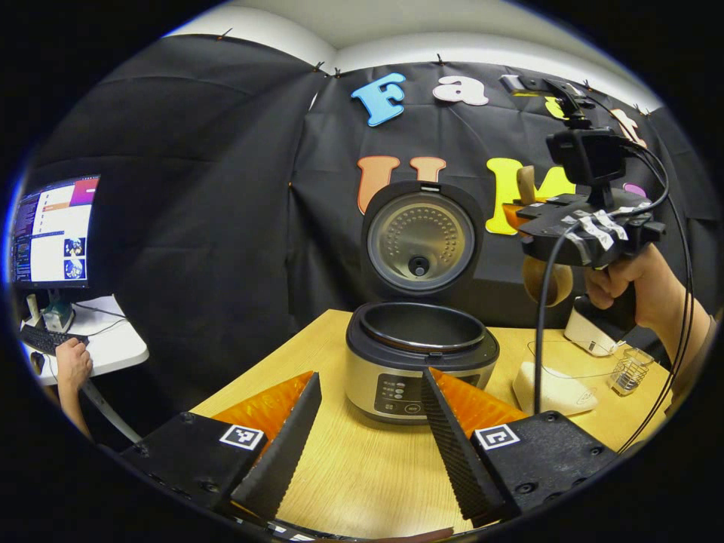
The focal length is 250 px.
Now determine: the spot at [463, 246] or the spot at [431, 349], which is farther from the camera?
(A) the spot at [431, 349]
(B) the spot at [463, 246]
(B) the spot at [463, 246]
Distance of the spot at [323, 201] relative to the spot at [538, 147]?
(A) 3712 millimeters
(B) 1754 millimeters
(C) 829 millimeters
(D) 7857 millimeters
(C) 829 millimeters
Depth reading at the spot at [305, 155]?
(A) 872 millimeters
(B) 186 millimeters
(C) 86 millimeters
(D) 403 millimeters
(A) 872 millimeters
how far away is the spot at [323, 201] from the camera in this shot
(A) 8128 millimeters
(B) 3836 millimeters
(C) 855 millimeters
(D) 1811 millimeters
(C) 855 millimeters
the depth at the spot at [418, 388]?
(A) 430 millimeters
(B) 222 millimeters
(B) 222 millimeters
